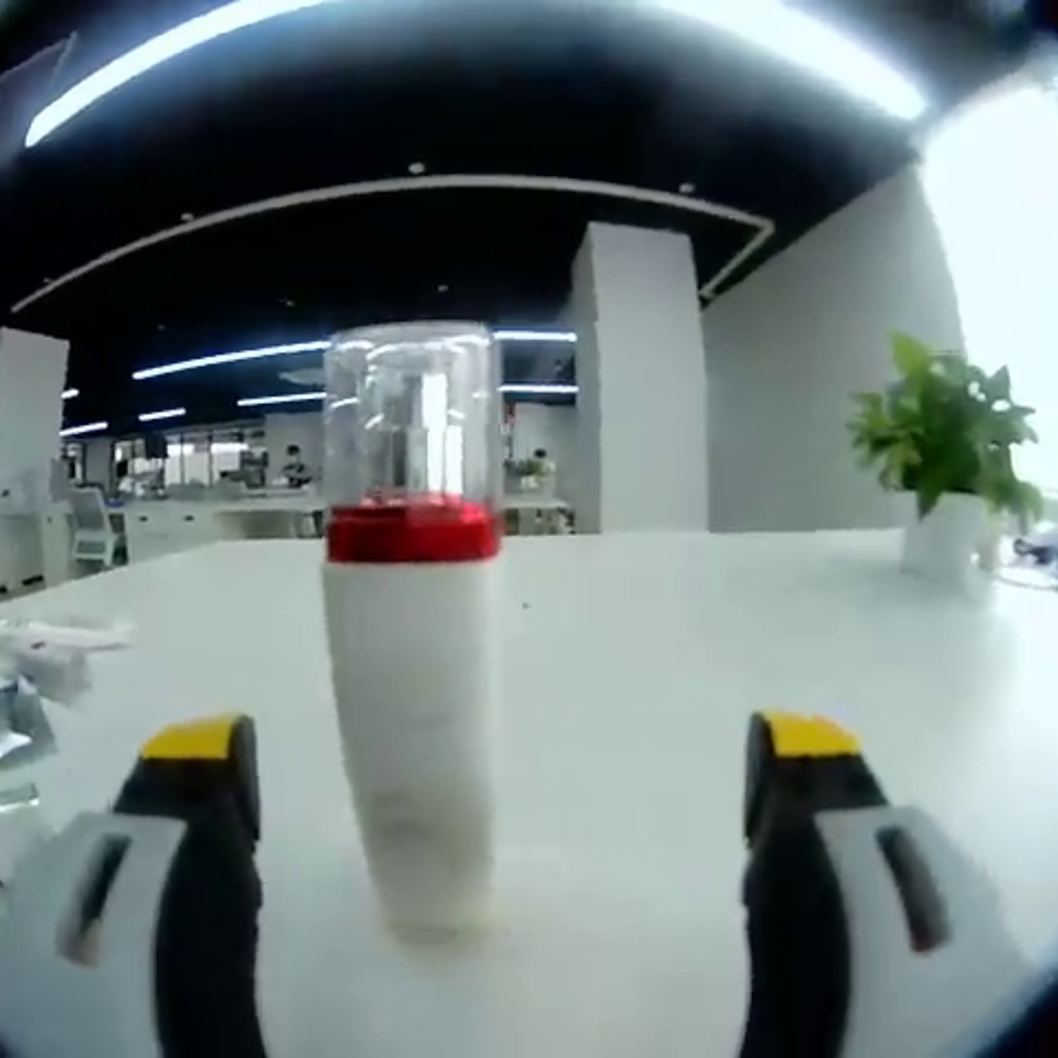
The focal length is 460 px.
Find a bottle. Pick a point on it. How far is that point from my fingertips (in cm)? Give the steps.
Where the fingertips would meet: at (533, 711), depth ≈ 12.8 cm
Bottle: at (413, 386), depth ≈ 9.0 cm
Forward = object depth − fingertip depth = 9.0 − 12.8 = -3.8 cm
Right of the fingertips ≈ -2.8 cm
Down from the fingertips ≈ -8.3 cm
Distance = √(forward² + right² + down²) = √((-3.8)² + (-2.8)² + (-8.3)²) = 9.5 cm
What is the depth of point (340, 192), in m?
2.12
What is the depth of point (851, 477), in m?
1.98
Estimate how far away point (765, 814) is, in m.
0.07
